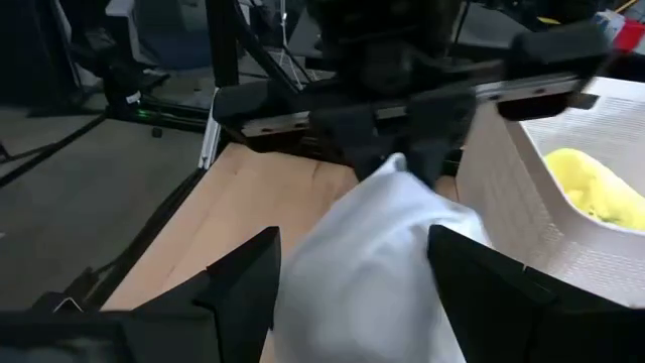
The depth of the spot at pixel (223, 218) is 51.1 cm.
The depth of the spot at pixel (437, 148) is 15.6 cm.
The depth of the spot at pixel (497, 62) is 15.3 cm.
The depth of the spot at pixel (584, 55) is 13.4 cm.
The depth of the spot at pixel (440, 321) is 10.4 cm.
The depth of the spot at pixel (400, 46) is 15.1 cm.
